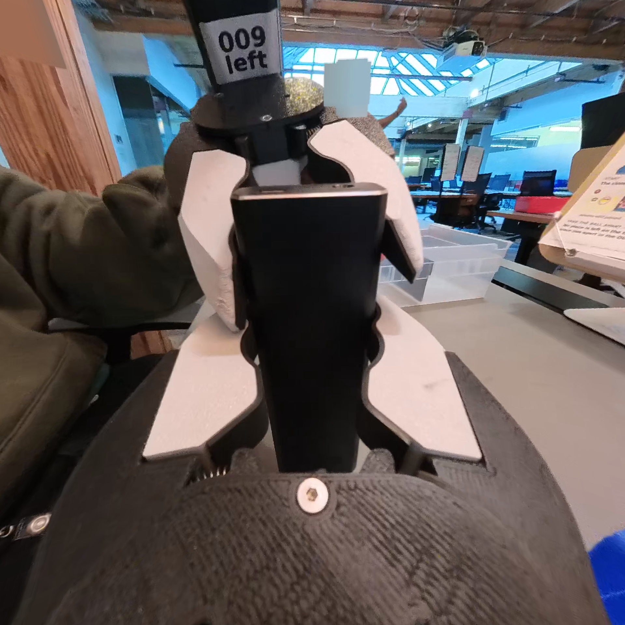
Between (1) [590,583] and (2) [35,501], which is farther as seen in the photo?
(2) [35,501]

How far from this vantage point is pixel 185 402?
7.2cm

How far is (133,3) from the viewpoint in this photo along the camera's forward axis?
364.2 centimetres

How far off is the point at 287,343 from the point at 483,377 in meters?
0.271

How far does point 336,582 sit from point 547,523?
0.042 metres

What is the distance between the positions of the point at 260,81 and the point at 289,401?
0.177m

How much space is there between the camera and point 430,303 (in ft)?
1.498

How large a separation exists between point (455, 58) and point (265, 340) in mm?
5998

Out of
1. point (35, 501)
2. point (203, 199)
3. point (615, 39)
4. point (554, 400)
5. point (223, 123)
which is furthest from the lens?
point (615, 39)

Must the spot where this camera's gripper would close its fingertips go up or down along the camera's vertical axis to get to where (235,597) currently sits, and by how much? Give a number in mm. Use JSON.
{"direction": "down", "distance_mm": 50}

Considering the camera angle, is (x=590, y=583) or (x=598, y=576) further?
(x=598, y=576)

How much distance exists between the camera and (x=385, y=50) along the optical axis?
4.548m

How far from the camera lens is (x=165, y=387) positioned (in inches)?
3.01

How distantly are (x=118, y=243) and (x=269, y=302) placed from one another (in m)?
0.248

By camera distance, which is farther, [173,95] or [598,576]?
[173,95]

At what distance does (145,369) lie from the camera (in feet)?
1.126

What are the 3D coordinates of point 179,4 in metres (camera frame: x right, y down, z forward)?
(-1.866, -4.318, 3.679)

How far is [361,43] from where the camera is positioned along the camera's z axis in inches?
164.75

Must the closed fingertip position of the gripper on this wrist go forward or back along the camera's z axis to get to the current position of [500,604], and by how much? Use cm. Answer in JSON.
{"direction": "back", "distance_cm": 10.6}

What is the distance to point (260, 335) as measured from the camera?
109 mm

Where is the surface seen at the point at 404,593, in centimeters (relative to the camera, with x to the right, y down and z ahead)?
(1.4, 4.2, 3.9)

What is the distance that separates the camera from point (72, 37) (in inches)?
24.71

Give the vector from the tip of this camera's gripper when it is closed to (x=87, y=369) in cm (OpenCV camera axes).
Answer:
(-23.3, 6.6, 12.6)

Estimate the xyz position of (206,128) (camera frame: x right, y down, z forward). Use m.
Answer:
(-0.052, -0.091, 0.129)

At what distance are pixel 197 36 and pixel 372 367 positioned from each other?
177 millimetres

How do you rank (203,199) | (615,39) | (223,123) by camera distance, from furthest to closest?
(615,39), (223,123), (203,199)

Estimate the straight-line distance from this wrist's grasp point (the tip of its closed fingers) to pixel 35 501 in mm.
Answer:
257
